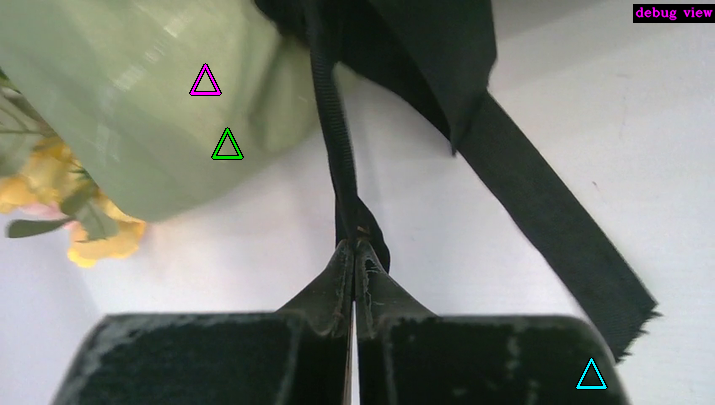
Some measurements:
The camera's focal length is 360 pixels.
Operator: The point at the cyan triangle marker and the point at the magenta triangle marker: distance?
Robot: That's roughly 14.3 cm.
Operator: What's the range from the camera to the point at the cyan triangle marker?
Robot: Close to 3.0 cm.
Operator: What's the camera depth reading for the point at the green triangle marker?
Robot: 15.1 cm from the camera.
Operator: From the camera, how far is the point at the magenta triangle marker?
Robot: 13.4 cm.
